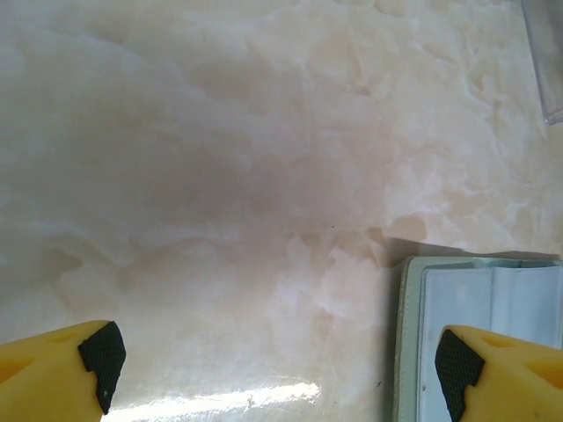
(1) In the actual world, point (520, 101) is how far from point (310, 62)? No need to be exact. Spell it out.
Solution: Sixteen centimetres.
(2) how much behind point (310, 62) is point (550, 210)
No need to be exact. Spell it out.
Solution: Eight centimetres.
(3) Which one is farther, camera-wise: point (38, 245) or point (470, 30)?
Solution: Point (470, 30).
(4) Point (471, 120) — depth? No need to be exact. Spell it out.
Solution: Twenty centimetres.
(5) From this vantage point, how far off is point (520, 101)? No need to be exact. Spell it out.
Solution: Twenty-two centimetres.
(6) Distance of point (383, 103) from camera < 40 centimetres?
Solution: Yes.
